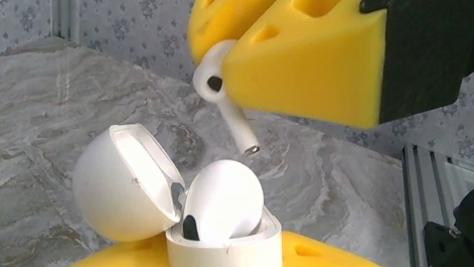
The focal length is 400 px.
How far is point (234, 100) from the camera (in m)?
0.102
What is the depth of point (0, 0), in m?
0.693
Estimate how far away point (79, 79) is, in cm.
67.7
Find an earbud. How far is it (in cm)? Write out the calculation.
Pixel: (225, 198)
Opposite edges: (186, 201), (263, 201)
Size in the image = 263 − 186 = 77 px
Real size ≈ 1.5 cm
Distance from the camera = focal length × real size ÷ size in the image = 400 × 1.5 ÷ 77 = 7.8 cm
